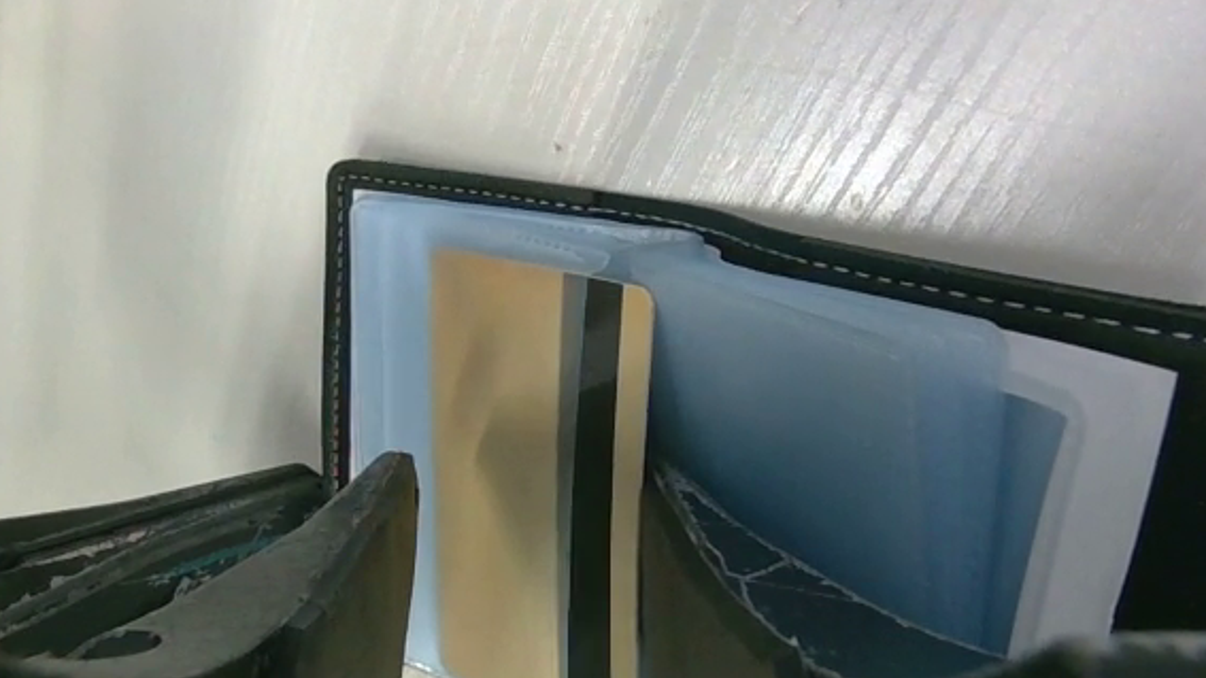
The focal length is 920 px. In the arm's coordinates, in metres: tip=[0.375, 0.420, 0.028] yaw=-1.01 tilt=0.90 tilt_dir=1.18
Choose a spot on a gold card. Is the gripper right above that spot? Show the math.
Gold card: pixel (543, 330)
Spot straight below the gripper: (519, 468)
Error right in the picture ≈ 0.006 m
Error up in the picture ≈ 0.023 m
Picture right, in the arm's axes = (cos(yaw), sin(yaw)) = (cos(-1.01), sin(-1.01)) = (0.532, -0.847)
Picture up, in the arm's axes = (-sin(yaw), cos(yaw)) = (0.847, 0.532)
Move = error right * picture right + error up * picture up = 0.006 * (0.532, -0.847) + 0.023 * (0.847, 0.532) = (0.023, 0.007) m
Target = tip + move = (0.375, 0.420) + (0.023, 0.007) = (0.398, 0.427) m
Distance to move = sqrt(0.023^2 + 0.007^2) = 0.024 m
Lined up (within 0.02 m)? 0.024 >= 0.02, so no
